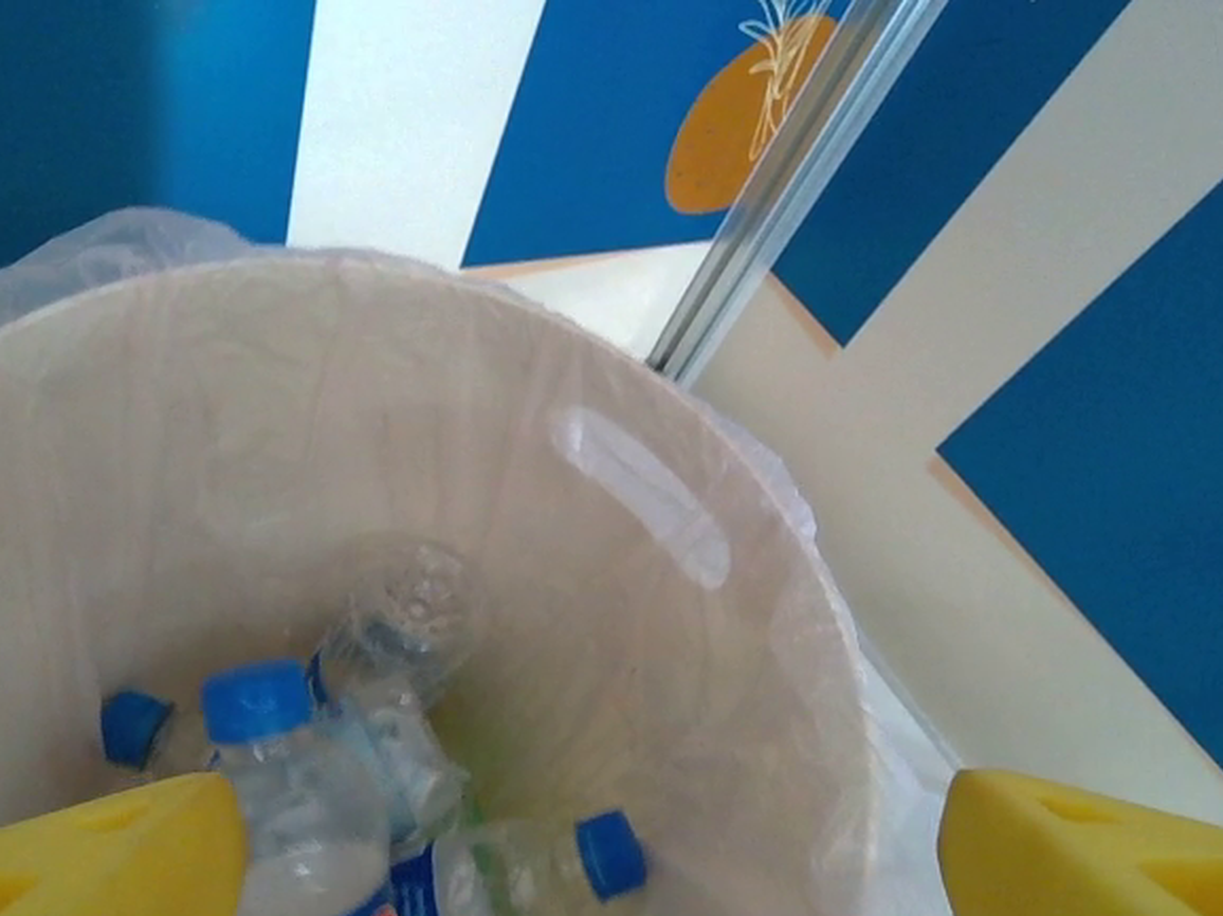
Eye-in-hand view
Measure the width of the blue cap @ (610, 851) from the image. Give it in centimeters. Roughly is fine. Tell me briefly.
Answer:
Best guess: 2 centimetres.
